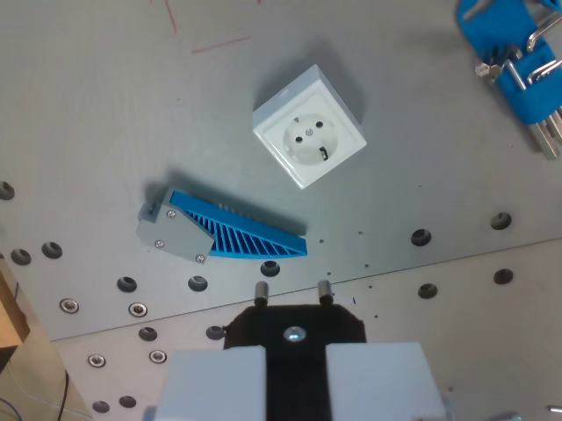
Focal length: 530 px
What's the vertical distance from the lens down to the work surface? around 16.3 inches
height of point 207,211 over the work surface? around 1.1 inches
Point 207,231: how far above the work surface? around 1.4 inches
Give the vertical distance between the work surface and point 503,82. around 0.7 inches
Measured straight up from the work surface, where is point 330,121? around 1.8 inches
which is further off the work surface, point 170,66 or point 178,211 point 178,211
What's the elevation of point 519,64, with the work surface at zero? around 0.8 inches
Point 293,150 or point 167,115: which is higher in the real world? point 293,150
